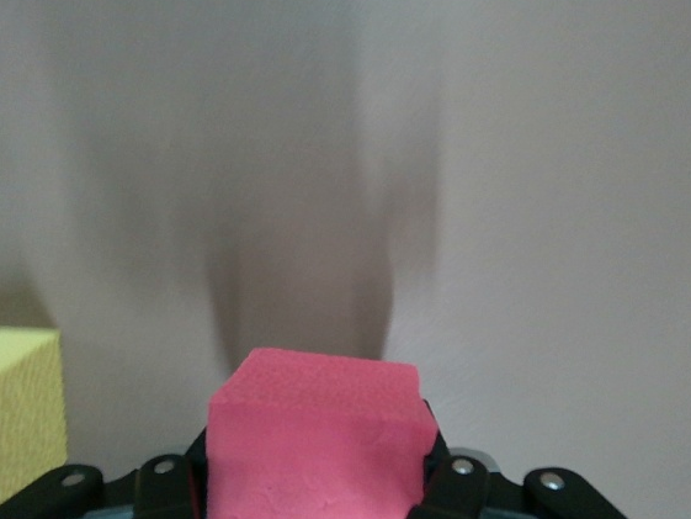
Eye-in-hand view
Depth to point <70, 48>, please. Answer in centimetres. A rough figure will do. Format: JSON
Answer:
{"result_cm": 17}
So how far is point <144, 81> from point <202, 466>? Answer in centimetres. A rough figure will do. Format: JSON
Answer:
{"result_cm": 14}
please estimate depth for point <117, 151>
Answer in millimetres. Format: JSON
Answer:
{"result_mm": 183}
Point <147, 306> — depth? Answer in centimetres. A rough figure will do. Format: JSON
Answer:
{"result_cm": 20}
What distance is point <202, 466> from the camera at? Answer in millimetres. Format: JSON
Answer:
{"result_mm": 121}
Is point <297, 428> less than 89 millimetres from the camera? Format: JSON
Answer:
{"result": false}
